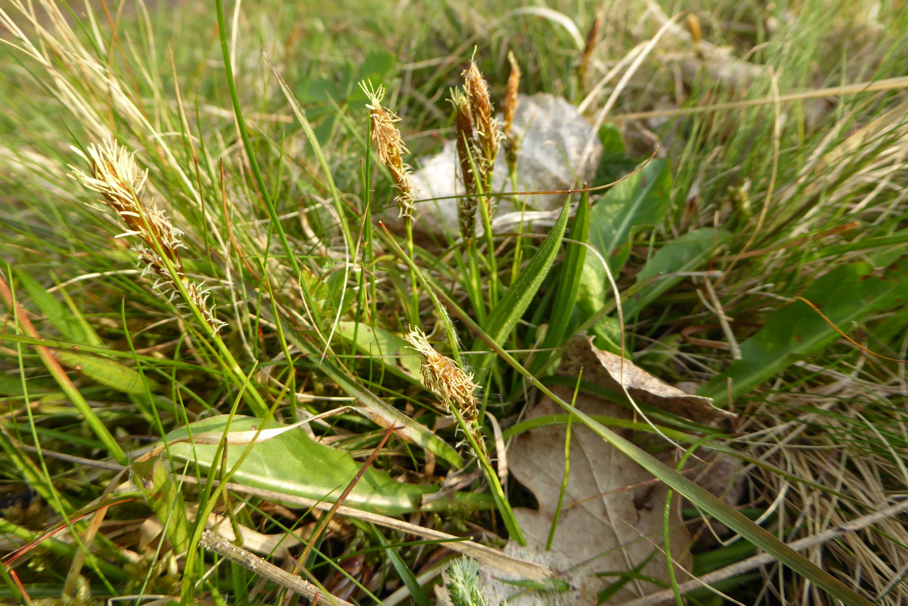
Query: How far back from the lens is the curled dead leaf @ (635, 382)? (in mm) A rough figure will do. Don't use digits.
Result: ninety-four millimetres
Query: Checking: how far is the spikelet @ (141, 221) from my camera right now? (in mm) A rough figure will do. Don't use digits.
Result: sixty-eight millimetres
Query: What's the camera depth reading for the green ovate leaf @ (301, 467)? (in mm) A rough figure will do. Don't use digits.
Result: ninety-one millimetres
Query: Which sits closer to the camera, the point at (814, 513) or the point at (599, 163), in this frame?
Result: the point at (814, 513)
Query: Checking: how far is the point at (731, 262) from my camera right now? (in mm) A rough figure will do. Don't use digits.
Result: one hundred twenty-one millimetres
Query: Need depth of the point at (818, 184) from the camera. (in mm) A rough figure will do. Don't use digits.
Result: one hundred twenty millimetres
